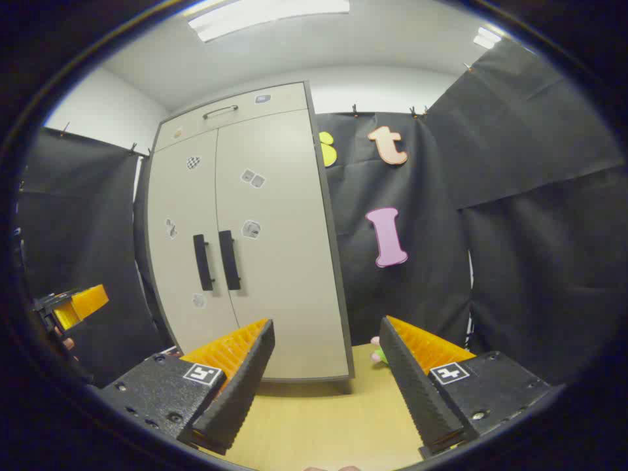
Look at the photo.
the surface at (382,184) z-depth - 104.7 cm
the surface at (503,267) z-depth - 68.9 cm
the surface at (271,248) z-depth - 46.1 cm
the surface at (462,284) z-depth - 95.4 cm
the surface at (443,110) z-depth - 81.1 cm
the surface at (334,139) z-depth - 107.9 cm
